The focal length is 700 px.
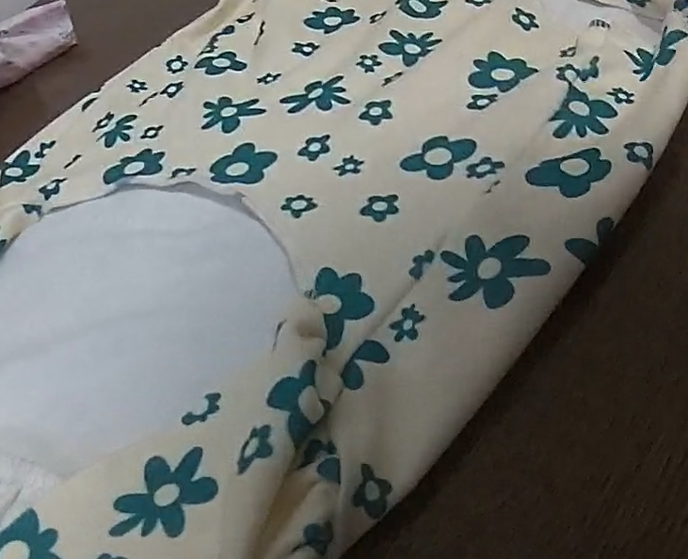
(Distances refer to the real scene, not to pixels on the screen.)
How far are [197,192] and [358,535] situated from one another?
6.87 inches

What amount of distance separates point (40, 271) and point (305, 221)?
0.126 metres

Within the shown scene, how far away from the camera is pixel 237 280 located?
248mm

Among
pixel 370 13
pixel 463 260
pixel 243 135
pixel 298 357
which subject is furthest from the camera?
pixel 370 13

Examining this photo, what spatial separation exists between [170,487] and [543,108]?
0.656 feet

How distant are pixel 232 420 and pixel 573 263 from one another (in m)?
0.113

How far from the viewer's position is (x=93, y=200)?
0.319 meters

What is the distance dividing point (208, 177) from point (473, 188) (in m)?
0.119

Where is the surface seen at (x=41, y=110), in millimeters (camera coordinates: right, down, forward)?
(-199, -124, 439)

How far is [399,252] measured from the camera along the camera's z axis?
0.231m

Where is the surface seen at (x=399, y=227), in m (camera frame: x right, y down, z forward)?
(0.019, -0.018, 0.240)

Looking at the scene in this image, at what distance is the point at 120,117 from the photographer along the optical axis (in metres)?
0.367

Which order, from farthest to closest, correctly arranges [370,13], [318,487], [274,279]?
[370,13], [274,279], [318,487]

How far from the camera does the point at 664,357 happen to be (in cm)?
18.9

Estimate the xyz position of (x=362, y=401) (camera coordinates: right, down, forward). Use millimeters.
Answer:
(5, 34, 192)

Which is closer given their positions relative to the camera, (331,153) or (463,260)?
(463,260)

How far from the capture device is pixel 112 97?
0.385 metres

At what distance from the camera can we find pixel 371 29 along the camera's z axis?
13.97 inches

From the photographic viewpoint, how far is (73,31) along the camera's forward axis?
1.645 ft

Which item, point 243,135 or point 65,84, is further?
point 65,84

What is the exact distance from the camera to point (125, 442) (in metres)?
0.209

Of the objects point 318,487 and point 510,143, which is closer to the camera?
point 318,487

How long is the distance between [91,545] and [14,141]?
33.0cm
